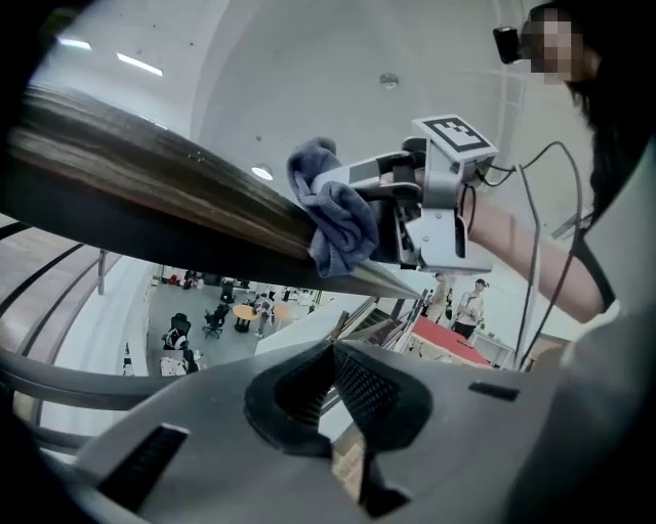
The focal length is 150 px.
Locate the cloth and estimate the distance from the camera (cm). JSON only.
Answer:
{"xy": [333, 209], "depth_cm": 13.8}

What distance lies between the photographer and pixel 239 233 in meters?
0.120

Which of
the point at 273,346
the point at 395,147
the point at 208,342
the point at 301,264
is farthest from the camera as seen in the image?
the point at 208,342

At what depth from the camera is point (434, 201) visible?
0.112m

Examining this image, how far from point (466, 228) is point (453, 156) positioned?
2.61 inches

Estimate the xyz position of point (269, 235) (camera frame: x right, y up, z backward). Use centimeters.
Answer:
(-5.8, 2.5, -13.9)

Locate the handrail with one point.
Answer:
(163, 194)

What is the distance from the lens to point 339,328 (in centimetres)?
398.3

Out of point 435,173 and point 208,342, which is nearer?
point 435,173

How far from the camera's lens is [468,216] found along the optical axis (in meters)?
0.119

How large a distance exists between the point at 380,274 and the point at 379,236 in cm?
25.3

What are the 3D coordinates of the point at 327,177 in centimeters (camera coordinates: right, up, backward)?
(-0.3, 9.0, -15.1)

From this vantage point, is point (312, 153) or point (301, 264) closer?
point (312, 153)

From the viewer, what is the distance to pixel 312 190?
0.157 metres

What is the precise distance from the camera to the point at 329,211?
0.460 feet

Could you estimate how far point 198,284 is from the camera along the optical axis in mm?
6390

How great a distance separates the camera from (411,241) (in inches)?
5.14

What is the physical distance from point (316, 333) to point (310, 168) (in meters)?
3.474

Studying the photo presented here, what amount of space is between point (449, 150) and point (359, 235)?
0.389 ft
